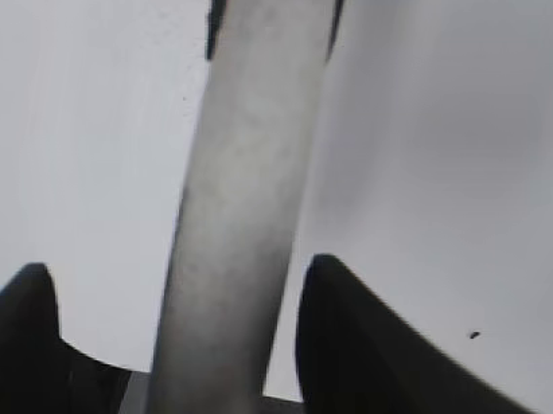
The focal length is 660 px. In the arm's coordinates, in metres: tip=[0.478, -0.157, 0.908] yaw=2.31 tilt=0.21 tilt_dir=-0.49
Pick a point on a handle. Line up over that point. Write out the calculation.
Handle: pixel (253, 186)
Going straight down, the gripper lands at: (179, 312)
Gap right in the image ≈ 0.012 m
Gap up in the image ≈ 0.037 m
Image right, in the arm's axes = (cos(yaw), sin(yaw)) = (cos(2.31), sin(2.31)) = (-0.674, 0.739)
Image up, in the arm's axes = (-sin(yaw), cos(yaw)) = (-0.739, -0.674)
Move = gap right × image right + gap up × image up = 0.012 × (-0.674, 0.739) + 0.037 × (-0.739, -0.674) = (-0.035, -0.016) m
New position = tip + move = (0.478, -0.157) + (-0.035, -0.016) = (0.443, -0.173) m
Distance to move = √((-0.035)² + (-0.016)²) = 0.038 m
Lined up already (within 0.02 m)? 0.038 ≥ 0.02, so no
